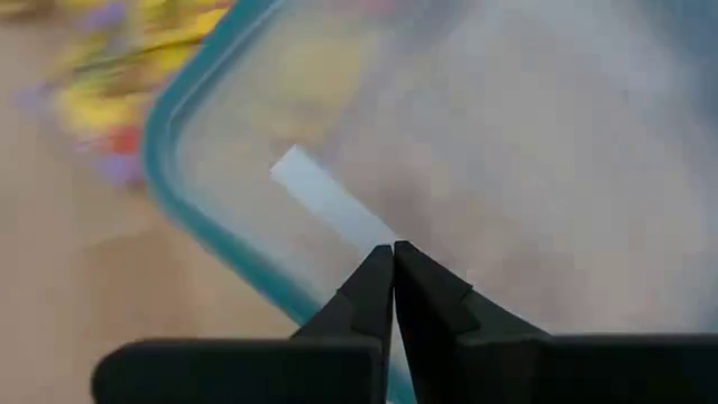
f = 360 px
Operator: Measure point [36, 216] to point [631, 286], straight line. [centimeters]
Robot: around 26.4 centimeters
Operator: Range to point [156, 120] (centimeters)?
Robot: around 16.0 centimeters
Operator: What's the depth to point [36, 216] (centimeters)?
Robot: around 15.2 centimeters
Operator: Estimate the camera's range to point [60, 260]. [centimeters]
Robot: around 15.0 centimeters
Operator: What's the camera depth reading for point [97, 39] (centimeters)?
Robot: around 16.3 centimeters
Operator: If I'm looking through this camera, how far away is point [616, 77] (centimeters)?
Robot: around 18.3 centimeters
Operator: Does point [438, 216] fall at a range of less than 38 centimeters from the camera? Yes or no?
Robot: yes
